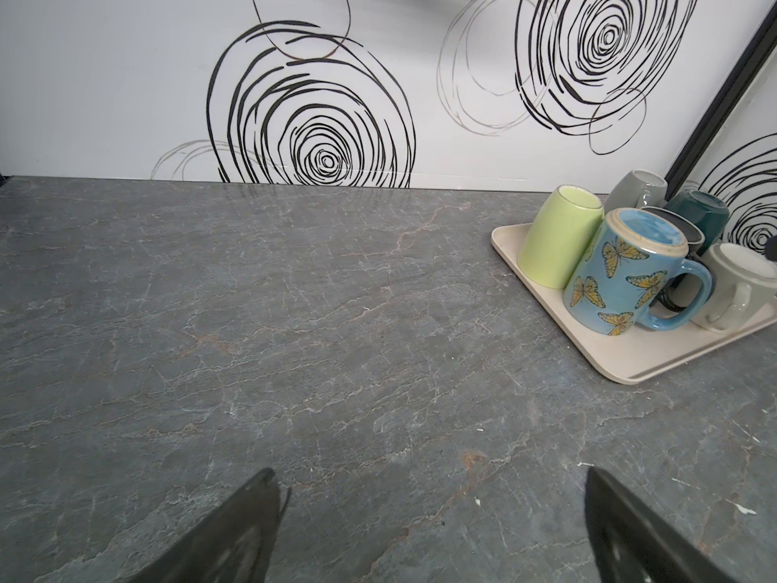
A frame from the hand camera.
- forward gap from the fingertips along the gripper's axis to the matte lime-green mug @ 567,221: 12.6 inches
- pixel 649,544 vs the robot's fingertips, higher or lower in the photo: lower
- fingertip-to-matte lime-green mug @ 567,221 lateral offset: 6.3 inches to the right
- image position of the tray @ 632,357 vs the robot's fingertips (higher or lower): higher
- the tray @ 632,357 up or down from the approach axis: down
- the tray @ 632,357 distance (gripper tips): 14.0 inches
